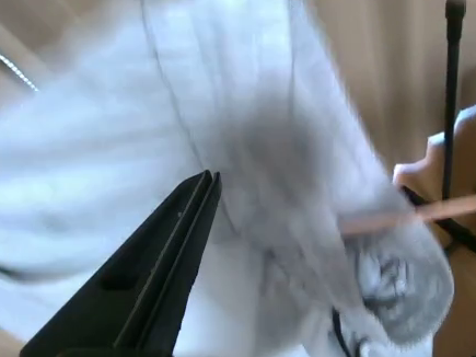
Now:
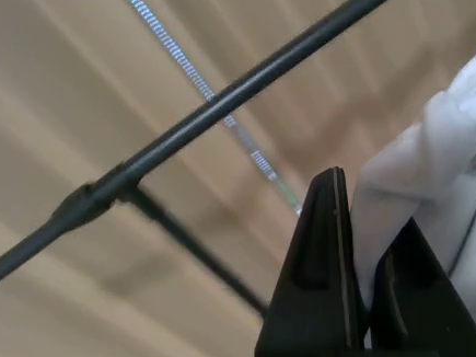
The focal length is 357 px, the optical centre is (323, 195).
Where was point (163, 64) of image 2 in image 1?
out of view
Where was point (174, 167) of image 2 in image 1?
out of view
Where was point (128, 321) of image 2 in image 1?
out of view
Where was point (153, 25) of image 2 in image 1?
out of view
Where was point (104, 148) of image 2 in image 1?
out of view
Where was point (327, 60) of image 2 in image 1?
out of view
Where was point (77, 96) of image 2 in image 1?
out of view
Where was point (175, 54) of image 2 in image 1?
out of view
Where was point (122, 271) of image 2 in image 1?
out of view
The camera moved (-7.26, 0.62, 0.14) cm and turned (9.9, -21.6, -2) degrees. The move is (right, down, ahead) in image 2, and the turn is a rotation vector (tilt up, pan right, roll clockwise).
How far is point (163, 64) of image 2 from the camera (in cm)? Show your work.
In image 1: out of view, so can't triangulate
Estimated depth ≈ 55.2 cm
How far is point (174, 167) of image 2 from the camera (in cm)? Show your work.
In image 1: out of view, so can't triangulate
Estimated depth ≈ 66.7 cm
